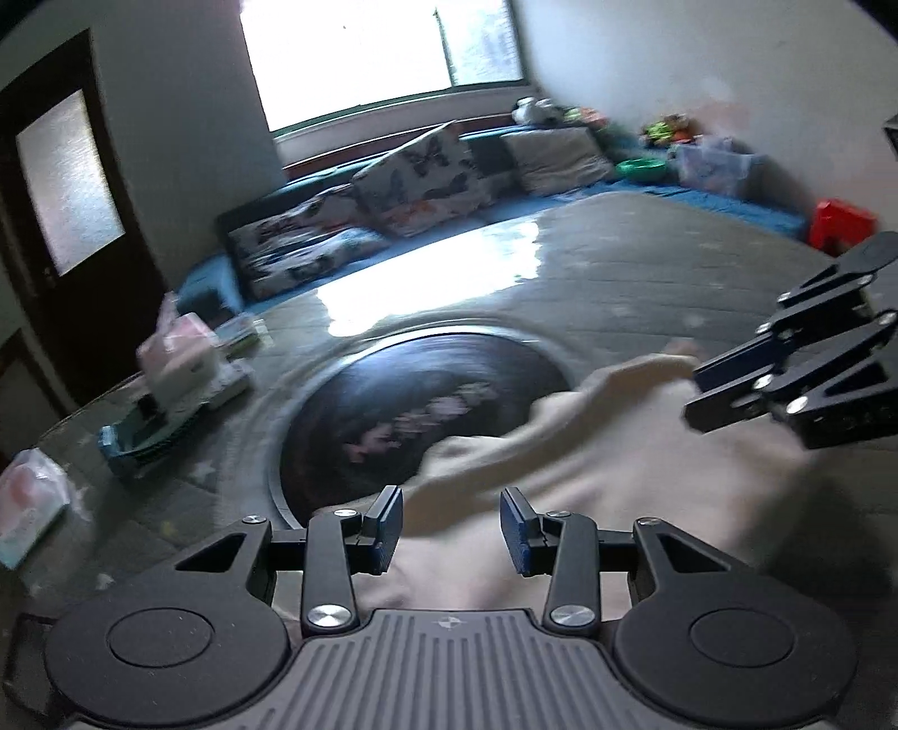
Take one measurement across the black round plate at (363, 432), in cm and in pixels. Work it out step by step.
Real span ~ 23.1 cm
Edges: (271, 472), (531, 347)
Apparent span = sqrt((531 - 271)**2 + (472 - 347)**2) = 288 px
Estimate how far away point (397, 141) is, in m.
2.103
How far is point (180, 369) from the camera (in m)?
0.364
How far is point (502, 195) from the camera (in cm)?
207.8
